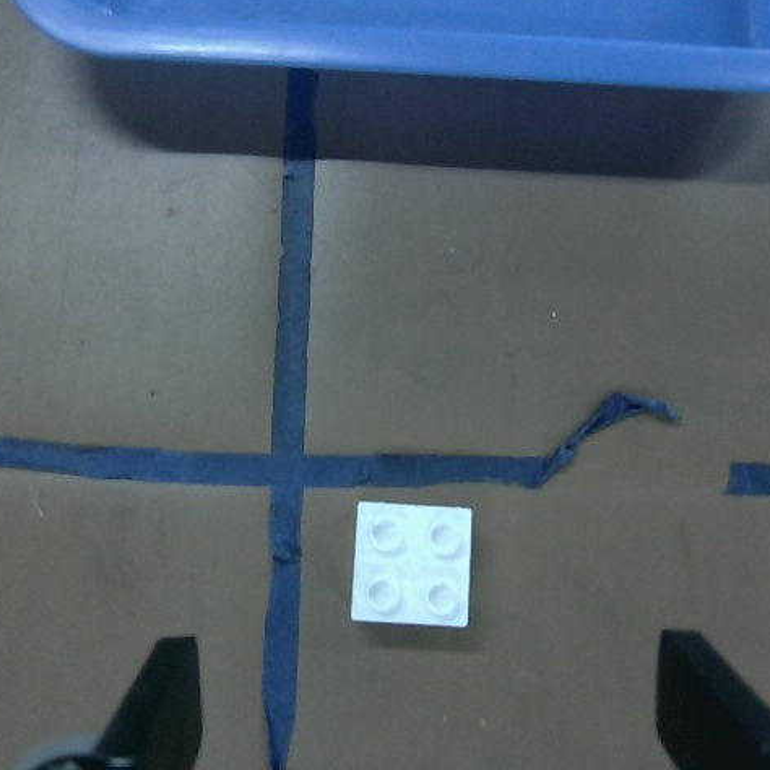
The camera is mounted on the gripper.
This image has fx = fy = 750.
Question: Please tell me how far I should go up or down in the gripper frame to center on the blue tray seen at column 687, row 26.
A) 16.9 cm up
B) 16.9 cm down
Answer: A)

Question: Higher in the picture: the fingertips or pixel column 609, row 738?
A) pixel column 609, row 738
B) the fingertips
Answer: B)

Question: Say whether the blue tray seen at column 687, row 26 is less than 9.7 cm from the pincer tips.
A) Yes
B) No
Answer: B)

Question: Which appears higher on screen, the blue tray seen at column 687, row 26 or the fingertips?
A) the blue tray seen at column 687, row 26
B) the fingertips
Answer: A)

